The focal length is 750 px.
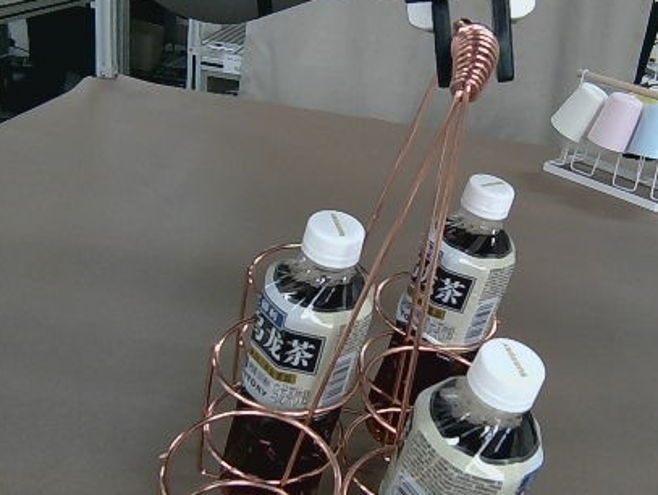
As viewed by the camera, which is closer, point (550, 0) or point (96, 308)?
point (96, 308)

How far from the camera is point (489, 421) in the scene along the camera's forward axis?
12.14 inches

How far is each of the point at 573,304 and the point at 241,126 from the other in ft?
2.364

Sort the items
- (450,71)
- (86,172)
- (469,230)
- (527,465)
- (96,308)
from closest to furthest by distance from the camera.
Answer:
(527,465), (450,71), (469,230), (96,308), (86,172)

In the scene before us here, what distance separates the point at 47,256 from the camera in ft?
2.666

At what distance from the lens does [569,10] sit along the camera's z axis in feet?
6.389

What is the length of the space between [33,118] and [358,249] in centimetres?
101.2

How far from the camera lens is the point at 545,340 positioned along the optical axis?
2.509 feet

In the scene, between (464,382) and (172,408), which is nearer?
(464,382)

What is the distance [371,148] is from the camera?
133.4cm

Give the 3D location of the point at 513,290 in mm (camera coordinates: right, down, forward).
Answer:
(217, 50, 866)

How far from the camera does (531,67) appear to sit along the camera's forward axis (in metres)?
2.017

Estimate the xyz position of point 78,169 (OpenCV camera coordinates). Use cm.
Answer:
(-33.9, -10.6, 105.7)

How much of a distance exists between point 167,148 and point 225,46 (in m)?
1.049

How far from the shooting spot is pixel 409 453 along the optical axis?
1.077ft

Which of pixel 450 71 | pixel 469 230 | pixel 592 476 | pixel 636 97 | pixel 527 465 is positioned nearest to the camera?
pixel 527 465

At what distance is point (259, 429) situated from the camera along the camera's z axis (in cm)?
42.3

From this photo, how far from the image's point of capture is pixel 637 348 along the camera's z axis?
0.771 m

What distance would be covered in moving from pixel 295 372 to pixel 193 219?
590 mm

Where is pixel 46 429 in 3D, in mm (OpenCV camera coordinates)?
(-206, 133, 563)

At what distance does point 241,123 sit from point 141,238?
538 millimetres

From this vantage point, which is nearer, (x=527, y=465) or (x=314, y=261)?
(x=527, y=465)

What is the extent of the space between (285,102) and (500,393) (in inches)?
74.61
